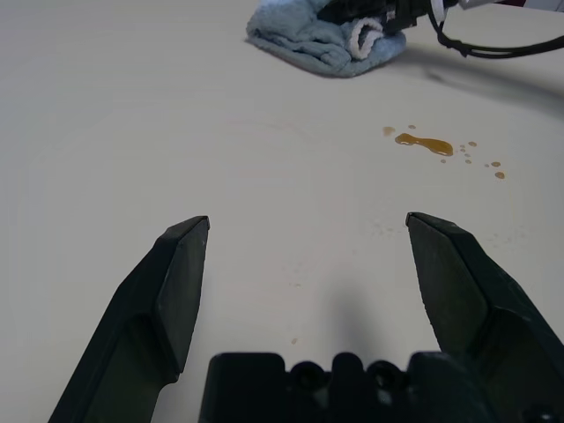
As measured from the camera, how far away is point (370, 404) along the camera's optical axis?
57 millimetres

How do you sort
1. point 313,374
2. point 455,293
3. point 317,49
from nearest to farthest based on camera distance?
point 313,374 < point 455,293 < point 317,49

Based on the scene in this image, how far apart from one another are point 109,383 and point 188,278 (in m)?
0.039

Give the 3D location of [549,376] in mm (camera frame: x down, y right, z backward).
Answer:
(31, 51, -66)

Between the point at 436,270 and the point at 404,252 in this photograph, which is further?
the point at 404,252

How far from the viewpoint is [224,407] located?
0.187ft

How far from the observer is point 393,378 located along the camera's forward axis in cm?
6.1

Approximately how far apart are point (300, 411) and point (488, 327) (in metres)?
0.050

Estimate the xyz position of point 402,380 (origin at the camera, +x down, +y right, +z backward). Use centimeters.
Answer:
(3.0, 2.1, -6.1)

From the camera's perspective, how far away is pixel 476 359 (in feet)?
0.276

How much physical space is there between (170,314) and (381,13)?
1.309 ft

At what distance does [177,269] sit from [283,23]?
37.9 cm

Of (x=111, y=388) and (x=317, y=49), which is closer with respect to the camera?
(x=111, y=388)

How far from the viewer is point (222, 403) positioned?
0.189 ft

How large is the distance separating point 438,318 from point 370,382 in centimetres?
5.1

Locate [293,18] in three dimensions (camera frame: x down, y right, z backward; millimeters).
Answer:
(-221, 12, -392)

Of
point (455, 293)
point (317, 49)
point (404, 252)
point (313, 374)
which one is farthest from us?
point (317, 49)

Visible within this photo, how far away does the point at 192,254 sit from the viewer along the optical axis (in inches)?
4.25

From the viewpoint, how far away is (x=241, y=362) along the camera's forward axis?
0.210ft

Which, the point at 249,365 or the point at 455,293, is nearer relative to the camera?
the point at 249,365

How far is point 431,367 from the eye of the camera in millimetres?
62

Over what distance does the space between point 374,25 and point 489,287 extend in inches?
14.74

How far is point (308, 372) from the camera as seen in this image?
64mm
